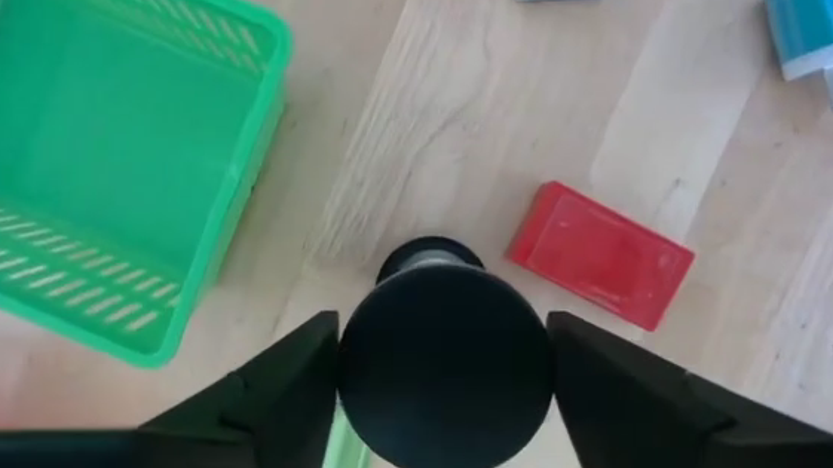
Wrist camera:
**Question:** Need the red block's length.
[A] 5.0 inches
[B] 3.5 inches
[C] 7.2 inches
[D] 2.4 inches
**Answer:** D

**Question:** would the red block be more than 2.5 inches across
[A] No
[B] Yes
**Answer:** A

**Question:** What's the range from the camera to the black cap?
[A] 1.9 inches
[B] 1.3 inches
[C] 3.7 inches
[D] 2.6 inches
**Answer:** C

